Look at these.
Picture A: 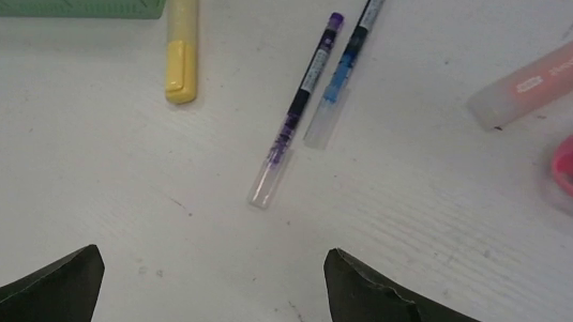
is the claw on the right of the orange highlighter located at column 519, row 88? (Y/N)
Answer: N
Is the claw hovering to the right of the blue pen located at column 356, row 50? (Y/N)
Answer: N
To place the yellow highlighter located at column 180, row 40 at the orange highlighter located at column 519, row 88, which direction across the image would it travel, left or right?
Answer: Right
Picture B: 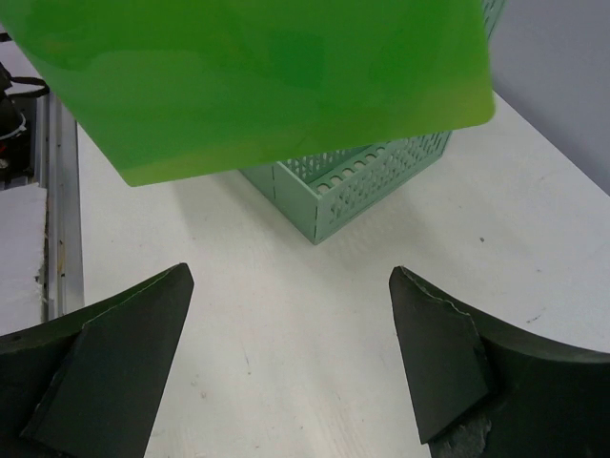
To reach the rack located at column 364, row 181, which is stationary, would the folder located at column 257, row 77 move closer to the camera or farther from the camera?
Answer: Farther
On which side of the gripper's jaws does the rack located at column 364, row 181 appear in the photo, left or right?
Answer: Right
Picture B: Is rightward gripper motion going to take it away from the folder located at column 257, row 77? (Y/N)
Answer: Y
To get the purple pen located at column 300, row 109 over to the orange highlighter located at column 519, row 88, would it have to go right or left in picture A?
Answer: Right
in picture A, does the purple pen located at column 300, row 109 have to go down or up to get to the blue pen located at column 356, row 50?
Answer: Up
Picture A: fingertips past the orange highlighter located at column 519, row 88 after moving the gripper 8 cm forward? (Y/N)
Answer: N
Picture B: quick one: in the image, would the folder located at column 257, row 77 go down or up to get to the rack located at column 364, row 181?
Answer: Down
